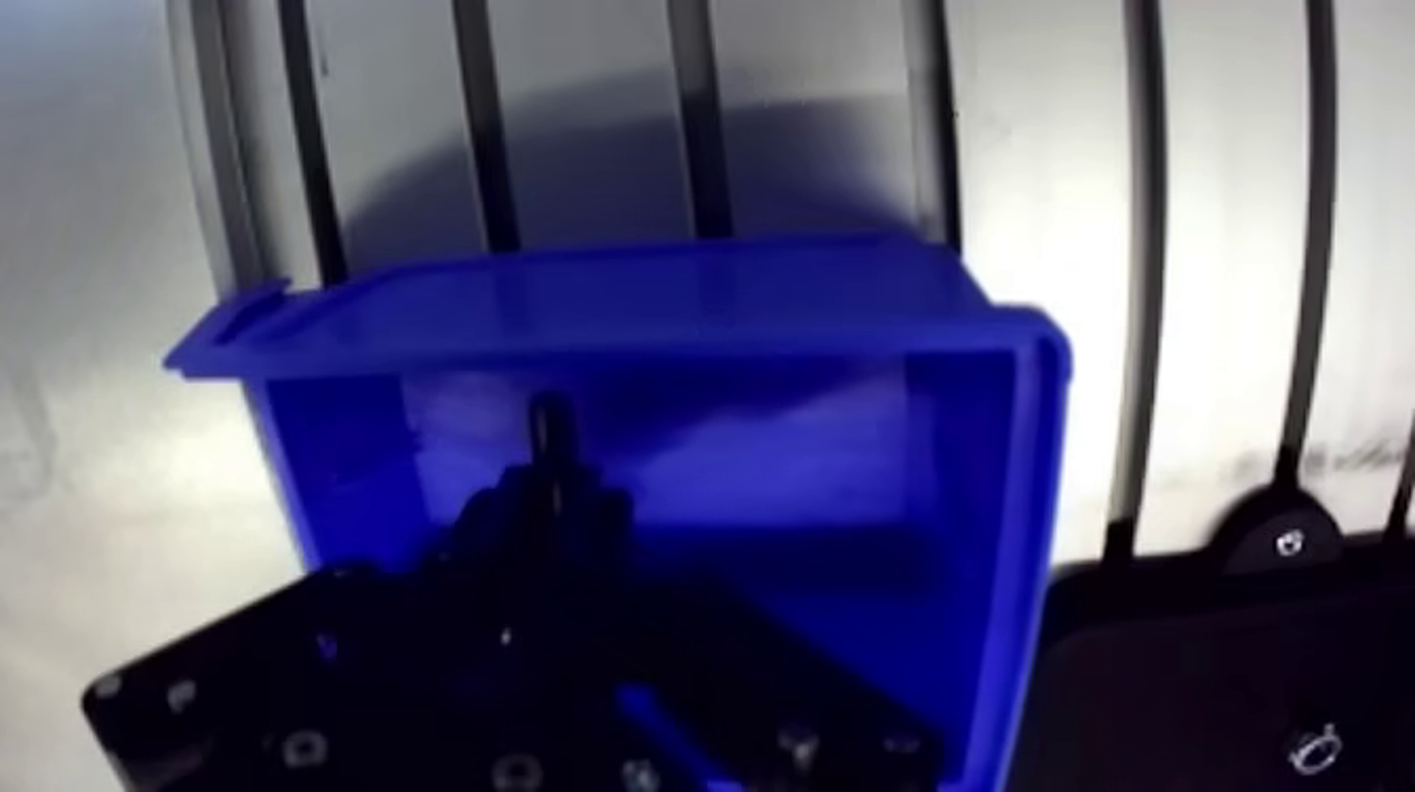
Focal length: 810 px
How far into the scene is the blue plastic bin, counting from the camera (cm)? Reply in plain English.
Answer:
18.8 cm from the camera.
